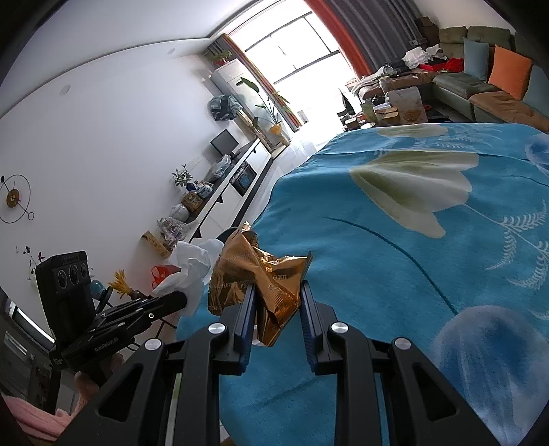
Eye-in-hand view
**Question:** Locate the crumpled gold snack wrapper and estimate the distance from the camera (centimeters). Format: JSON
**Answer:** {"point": [261, 274], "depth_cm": 11.4}

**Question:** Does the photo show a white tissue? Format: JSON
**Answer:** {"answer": true}

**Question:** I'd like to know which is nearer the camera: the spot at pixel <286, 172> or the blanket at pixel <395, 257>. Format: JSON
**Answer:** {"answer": "blanket at pixel <395, 257>"}

